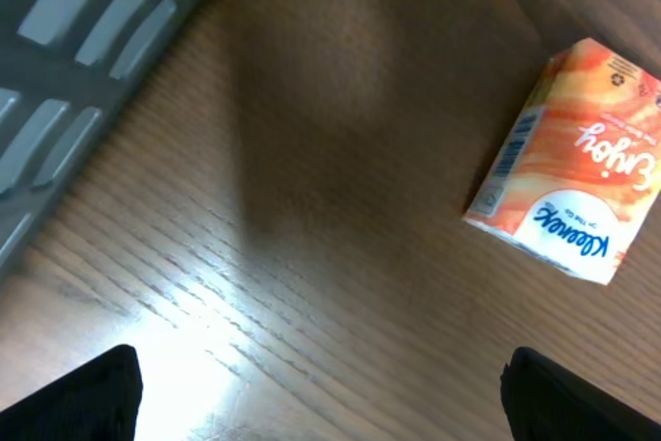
Query: tool tip to the orange packet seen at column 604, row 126, in tool frame
I need it in m.
Result: I'd say 0.102 m to the right, 0.033 m up and 0.081 m forward.
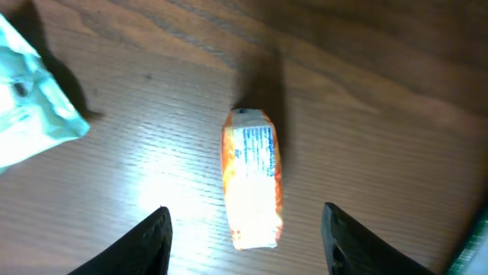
Query: tool tip to the pale teal plastic packet seen at column 43, row 122, in tool frame
I need it in m.
Result: I'd say 0.120 m to the left, 0.017 m up and 0.065 m forward.
